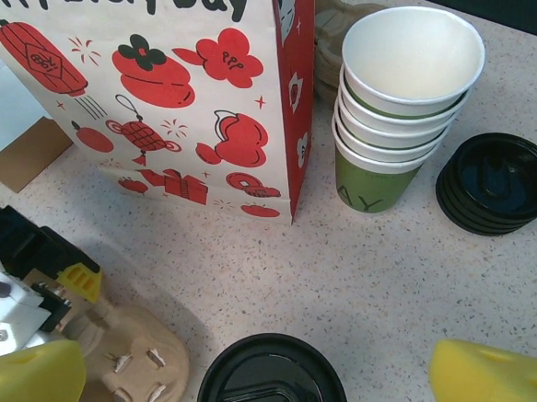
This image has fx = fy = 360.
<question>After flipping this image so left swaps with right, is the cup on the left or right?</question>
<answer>left</answer>
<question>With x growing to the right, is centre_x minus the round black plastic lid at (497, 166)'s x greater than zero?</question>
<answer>no</answer>
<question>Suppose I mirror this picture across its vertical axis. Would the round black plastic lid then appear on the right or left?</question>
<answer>left</answer>
